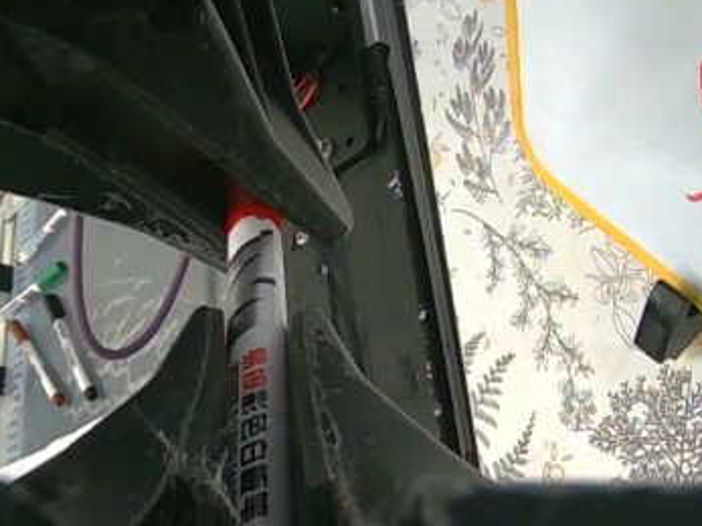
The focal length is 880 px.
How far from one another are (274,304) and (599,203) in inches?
9.48

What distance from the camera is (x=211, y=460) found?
10.0 centimetres

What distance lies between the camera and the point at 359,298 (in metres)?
0.490

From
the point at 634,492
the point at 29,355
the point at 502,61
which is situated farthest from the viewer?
the point at 29,355

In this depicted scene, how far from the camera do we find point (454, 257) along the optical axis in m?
0.446

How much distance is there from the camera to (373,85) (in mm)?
514

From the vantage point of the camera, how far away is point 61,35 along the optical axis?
10.7cm

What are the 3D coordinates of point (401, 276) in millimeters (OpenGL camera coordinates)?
(25, -6, -470)

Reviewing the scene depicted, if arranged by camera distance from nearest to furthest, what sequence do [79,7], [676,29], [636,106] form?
[79,7], [676,29], [636,106]

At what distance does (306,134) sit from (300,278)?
34.7 cm

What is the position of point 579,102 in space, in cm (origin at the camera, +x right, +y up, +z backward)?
(8.5, 6.1, -33.6)

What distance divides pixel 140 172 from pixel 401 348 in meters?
0.323

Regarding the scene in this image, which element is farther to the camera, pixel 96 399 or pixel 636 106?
pixel 96 399

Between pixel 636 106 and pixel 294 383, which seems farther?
pixel 636 106

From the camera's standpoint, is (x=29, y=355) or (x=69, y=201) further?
(x=29, y=355)

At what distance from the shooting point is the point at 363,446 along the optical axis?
0.086m

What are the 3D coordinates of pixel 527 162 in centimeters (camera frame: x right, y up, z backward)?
(8.3, 4.8, -42.7)

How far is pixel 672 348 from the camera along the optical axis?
32.9cm

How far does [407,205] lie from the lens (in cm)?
47.9

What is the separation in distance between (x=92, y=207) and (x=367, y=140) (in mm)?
367

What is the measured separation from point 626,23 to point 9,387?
0.676m

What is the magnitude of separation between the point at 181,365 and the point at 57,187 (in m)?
0.047

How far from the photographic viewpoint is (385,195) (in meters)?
0.491
